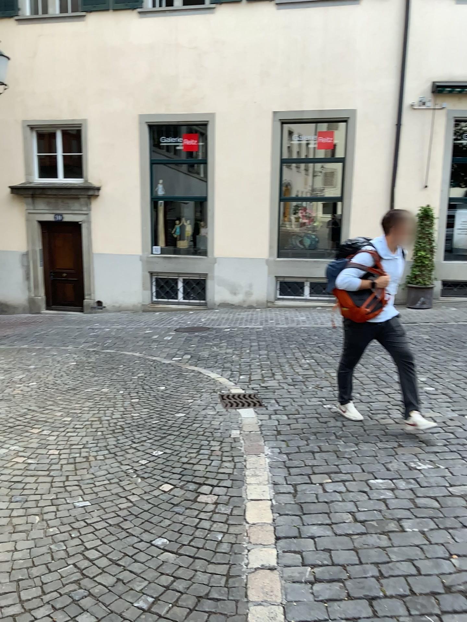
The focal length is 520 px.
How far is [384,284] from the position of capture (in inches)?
158

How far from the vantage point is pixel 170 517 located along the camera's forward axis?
9.06 feet

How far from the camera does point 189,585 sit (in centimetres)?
221

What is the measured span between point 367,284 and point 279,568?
7.38 ft

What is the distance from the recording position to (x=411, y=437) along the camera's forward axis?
12.6ft

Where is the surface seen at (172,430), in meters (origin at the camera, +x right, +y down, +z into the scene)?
(-0.49, 0.96, 4.12)

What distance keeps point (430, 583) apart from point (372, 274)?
226 cm

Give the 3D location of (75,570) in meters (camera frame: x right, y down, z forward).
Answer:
(-0.71, 1.16, 2.29)

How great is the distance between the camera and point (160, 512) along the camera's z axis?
9.22 feet

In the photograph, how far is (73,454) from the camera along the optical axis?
359 cm

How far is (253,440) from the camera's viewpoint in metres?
3.92

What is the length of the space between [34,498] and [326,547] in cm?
165

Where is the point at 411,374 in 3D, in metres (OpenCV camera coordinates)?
(1.39, 0.51, 4.06)

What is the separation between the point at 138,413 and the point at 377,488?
2231 millimetres

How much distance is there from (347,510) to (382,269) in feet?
6.17

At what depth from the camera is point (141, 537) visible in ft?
8.43

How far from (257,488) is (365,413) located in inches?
63.2

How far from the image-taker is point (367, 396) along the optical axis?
4.82 m
